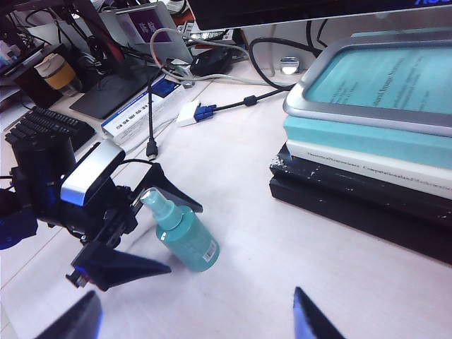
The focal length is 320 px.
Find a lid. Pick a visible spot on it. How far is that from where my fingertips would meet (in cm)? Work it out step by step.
Where the fingertips would meet: at (200, 293), depth ≈ 9.6 cm
Lid: at (52, 61), depth ≈ 96.4 cm
Forward = object depth - fingertip depth = 96.4 - 9.6 = 86.8 cm
Right of the fingertips ≈ -52.1 cm
Down from the fingertips ≈ -35.6 cm
Total distance = √(forward² + right² + down²) = √(86.8² + (-52.1)² + (-35.6)²) = 107.3 cm
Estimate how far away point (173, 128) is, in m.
0.636
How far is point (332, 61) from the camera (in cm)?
39.0
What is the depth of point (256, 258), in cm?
36.2
